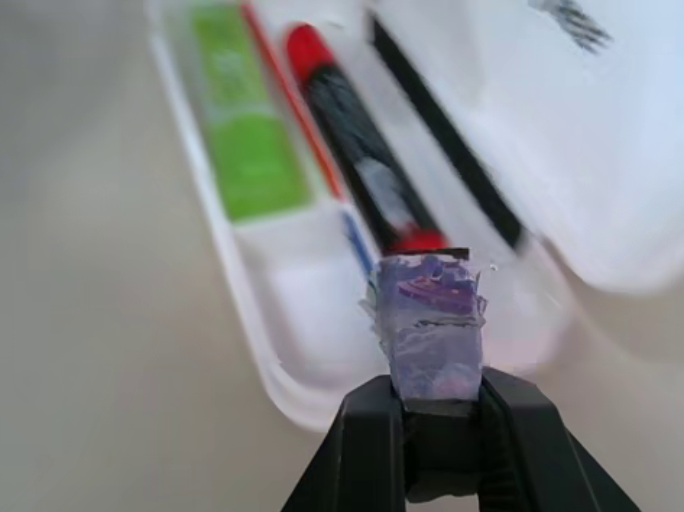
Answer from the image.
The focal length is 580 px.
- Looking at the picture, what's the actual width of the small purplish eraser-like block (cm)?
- In reality, the small purplish eraser-like block is 1.7 cm wide.
